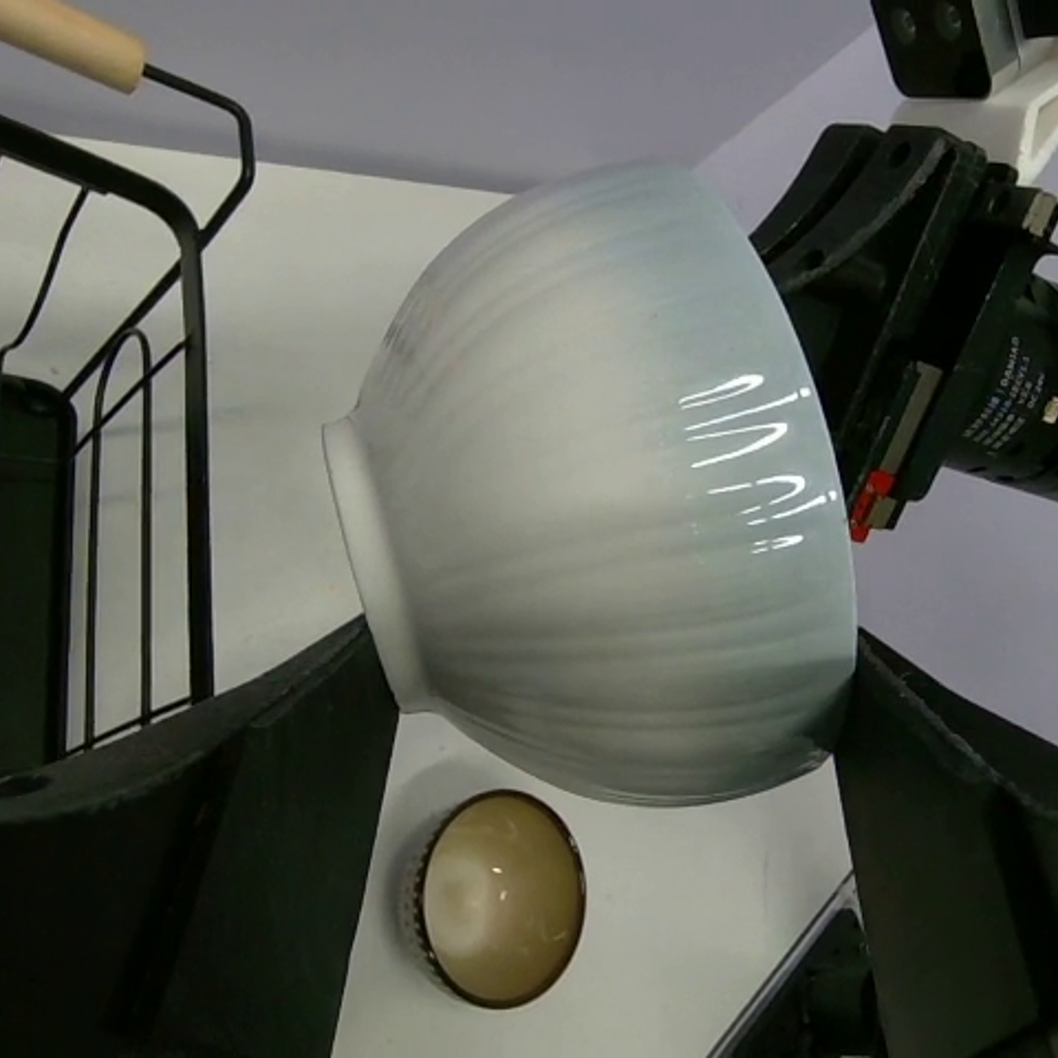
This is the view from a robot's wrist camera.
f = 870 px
The white bowl near (583,461) is roughly 6.9 cm across.
Checking the white bowl near (583,461) against the dish rack near (49,419), the one with less depth is the white bowl.
